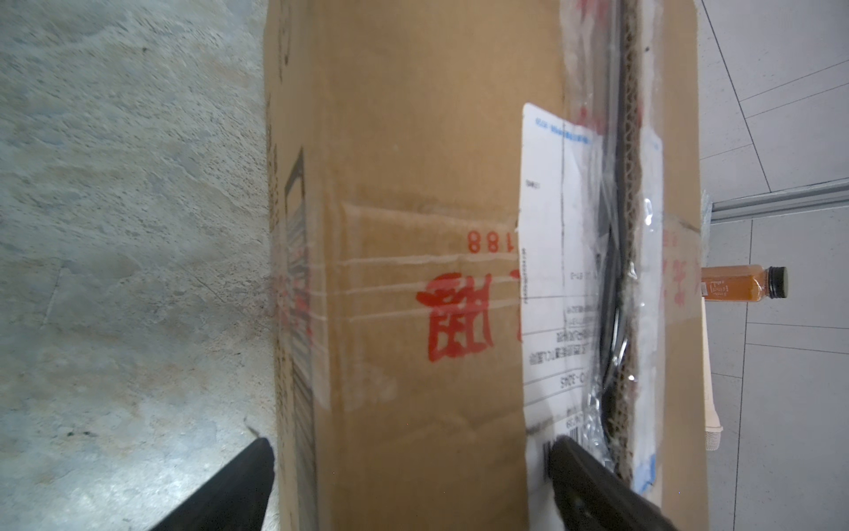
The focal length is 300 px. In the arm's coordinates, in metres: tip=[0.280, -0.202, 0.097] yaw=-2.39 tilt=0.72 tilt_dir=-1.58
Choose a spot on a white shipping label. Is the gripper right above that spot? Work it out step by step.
White shipping label: pixel (552, 276)
Where the gripper would land: (407, 455)
Gap right in the image: about 0.034 m
Gap up in the image: about 0.052 m
Image right, in the arm's axes = (cos(yaw), sin(yaw)) = (cos(-2.39), sin(-2.39)) = (-0.731, -0.683)
Image up, in the arm's axes = (-sin(yaw), cos(yaw)) = (0.683, -0.731)
Move = gap right * image right + gap up * image up = 0.034 * (-0.731, -0.683) + 0.052 * (0.683, -0.731) = (0.011, -0.061) m
Target = tip + move = (0.280, -0.202) + (0.011, -0.061) = (0.291, -0.263) m
Distance to move = sqrt(0.011^2 + (-0.061)^2) = 0.062 m
Lined up (within 0.02 m)? 0.062 >= 0.02, so no
